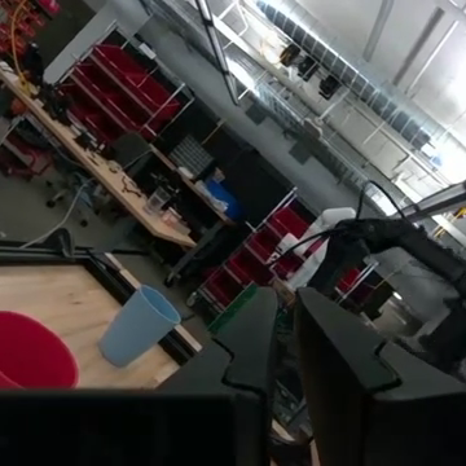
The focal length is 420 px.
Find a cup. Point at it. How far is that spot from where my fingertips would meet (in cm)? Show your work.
Where the fingertips would meet: at (287, 310), depth ≈ 11.0 cm
Cup: at (146, 319), depth ≈ 58.4 cm
Forward = object depth − fingertip depth = 58.4 − 11.0 = 47.4 cm
Right of the fingertips ≈ -15.2 cm
Down from the fingertips ≈ 9.5 cm
Straight-line distance = √(forward² + right² + down²) = √(47.4² + (-15.2)² + 9.5²) = 50.7 cm
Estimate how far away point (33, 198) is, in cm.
342.0
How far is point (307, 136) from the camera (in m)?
4.809
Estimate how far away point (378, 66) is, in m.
3.762
